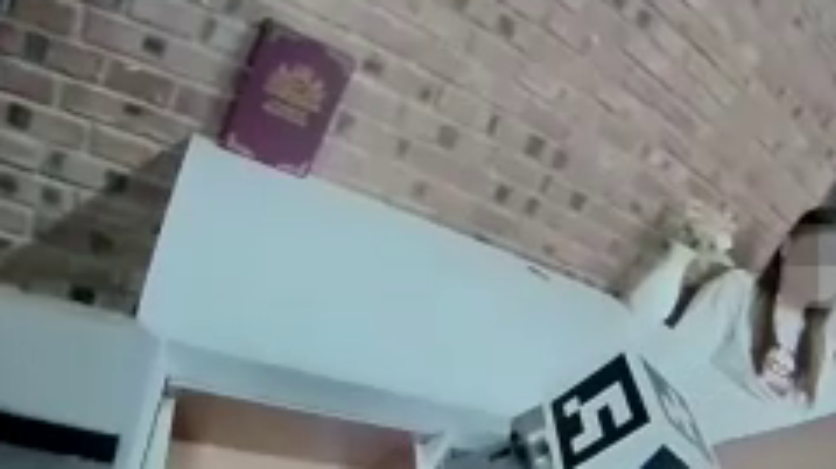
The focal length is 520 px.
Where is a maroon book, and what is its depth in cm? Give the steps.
Position in the image: (292, 96)
Opposite edges: (235, 79), (329, 117)
Span in pixels = sqrt((329 - 235)^2 + (117 - 79)^2) = 101 px
Real span: about 15.4 cm
Distance from the camera = focal length * real span / span in pixels = 520 * 15.4 / 101 = 79.3 cm
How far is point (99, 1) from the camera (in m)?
0.649
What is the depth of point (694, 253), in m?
1.082
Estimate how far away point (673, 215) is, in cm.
116.2
